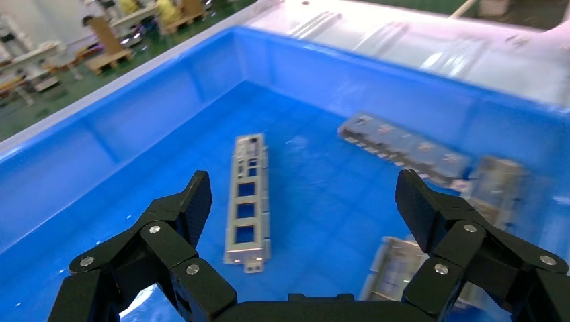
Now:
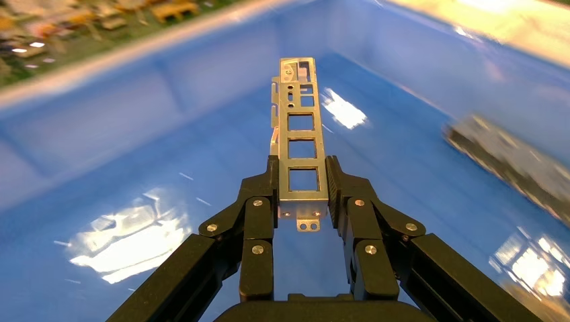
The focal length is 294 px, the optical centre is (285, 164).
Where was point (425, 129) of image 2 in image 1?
[325, 132]
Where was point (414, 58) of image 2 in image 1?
[306, 76]
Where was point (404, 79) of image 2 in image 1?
[305, 94]
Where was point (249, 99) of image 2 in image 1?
[176, 135]
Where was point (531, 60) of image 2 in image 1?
[380, 67]
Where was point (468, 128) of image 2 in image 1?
[355, 125]
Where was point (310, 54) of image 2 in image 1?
[225, 86]
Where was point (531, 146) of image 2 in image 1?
[401, 130]
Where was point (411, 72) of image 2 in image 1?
[308, 88]
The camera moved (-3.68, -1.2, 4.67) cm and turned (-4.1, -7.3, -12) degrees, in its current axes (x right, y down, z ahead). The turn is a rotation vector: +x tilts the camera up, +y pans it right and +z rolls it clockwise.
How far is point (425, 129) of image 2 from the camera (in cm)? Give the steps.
Same point in image 1: (325, 132)
Lens distortion: small
Corrected for the turn = (325, 132) rotated by (4.1, 7.3, 12) degrees = (373, 123)
Shift in x = 373 - 425 = -52 px
Pixels from centre = 373 - 285 = 88 px
Depth = (focal length × move right - pixels from centre × move ahead) / shift = (294 × (-3.68) - 88 × 4.67) / (-52) = (-1081.92 - 410.96) / (-52) = -1492.88 / (-52) = 28.7 cm
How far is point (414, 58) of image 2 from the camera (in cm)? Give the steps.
Same point in image 1: (306, 76)
Lens distortion: small
Corrected for the turn = (306, 76) rotated by (4.1, 7.3, 12) degrees = (366, 61)
Shift in x = 366 - 414 = -48 px
Pixels from centre = 366 - 285 = 81 px
Depth = (focal length × move right - pixels from centre × move ahead) / shift = (294 × (-3.68) - 81 × 4.67) / (-48) = (-1081.92 - 378.27) / (-48) = -1460.19 / (-48) = 30.4 cm
